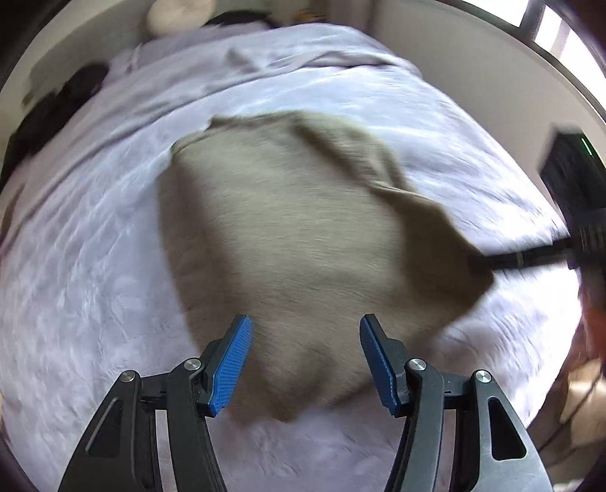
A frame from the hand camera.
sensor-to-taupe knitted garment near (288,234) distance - 17.1 centimetres.
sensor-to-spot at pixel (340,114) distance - 31.1 centimetres.
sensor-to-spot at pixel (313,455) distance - 12.4 centimetres.
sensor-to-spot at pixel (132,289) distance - 18.4 centimetres.
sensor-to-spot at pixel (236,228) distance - 16.9 centimetres.
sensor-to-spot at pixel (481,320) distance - 18.2 centimetres.
